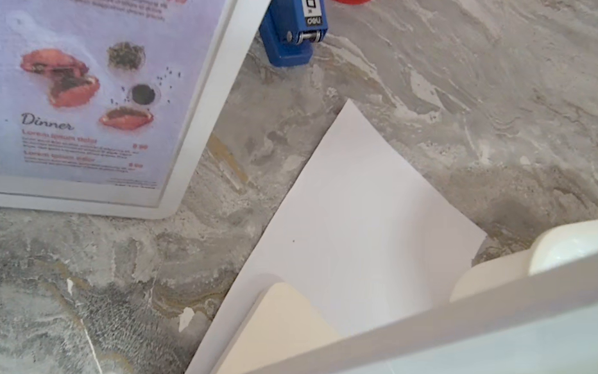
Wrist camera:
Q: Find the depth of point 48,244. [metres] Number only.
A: 0.193
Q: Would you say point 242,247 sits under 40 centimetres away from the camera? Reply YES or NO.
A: YES
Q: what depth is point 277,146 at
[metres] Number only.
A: 0.279
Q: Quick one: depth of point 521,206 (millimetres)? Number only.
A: 380
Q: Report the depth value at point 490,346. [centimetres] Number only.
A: 7.6
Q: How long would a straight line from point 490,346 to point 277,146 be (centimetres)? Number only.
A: 21.3
